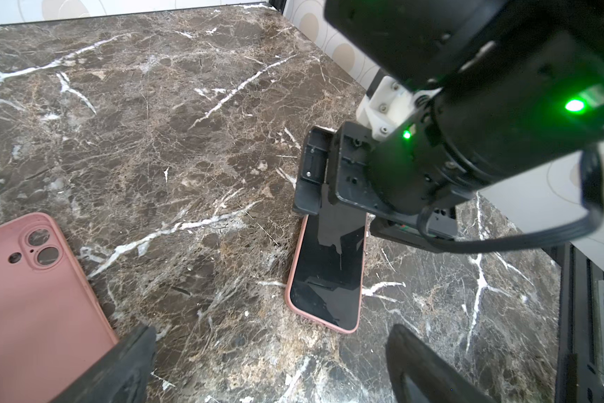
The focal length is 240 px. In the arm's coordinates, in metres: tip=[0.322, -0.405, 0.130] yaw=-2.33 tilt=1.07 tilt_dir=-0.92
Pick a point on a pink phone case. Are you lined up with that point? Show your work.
Pink phone case: pixel (23, 329)
Going straight down, the gripper lands at: (225, 357)
Error right in the image ≈ -0.140 m
Error up in the image ≈ 0.014 m
Image right, in the arm's axes = (cos(yaw), sin(yaw)) = (cos(-2.33), sin(-2.33)) = (-0.688, -0.725)
Image up, in the arm's axes = (-sin(yaw), cos(yaw)) = (0.725, -0.688)
Move = error right × image right + error up × image up = -0.140 × (-0.688, -0.725) + 0.014 × (0.725, -0.688) = (0.106, 0.092) m
Target = tip + move = (0.322, -0.405) + (0.106, 0.092) = (0.428, -0.313) m
Distance to move = √(0.106² + 0.092²) = 0.140 m
Lined up (within 0.02 m)? 0.140 ≥ 0.02, so no
